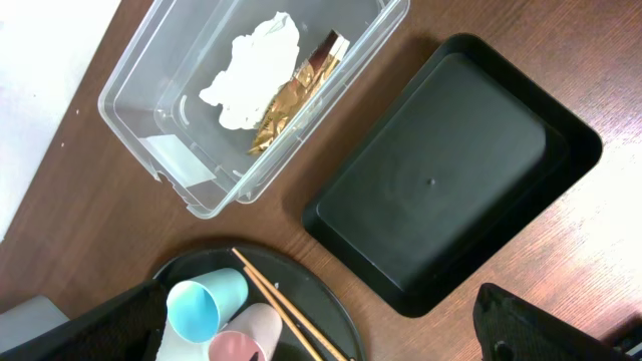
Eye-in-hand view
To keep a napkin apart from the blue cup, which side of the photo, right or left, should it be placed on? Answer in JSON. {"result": "right"}
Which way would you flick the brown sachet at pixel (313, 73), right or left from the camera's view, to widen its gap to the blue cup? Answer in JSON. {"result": "right"}
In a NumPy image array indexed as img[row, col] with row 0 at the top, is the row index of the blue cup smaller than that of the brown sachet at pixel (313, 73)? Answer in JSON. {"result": "no"}
